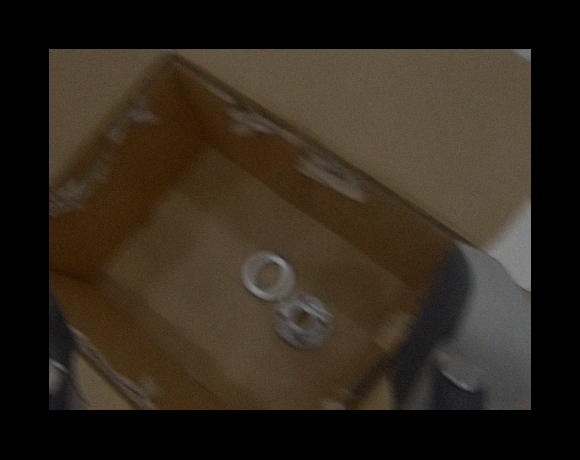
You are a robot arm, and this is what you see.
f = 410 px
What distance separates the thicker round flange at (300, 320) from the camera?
42.6 cm
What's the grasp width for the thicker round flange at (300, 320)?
5.6 cm
